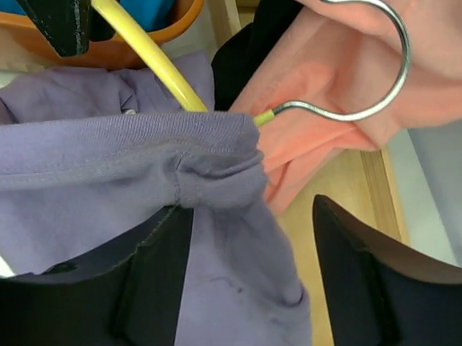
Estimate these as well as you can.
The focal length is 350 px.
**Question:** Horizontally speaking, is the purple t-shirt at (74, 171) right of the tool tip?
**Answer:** No

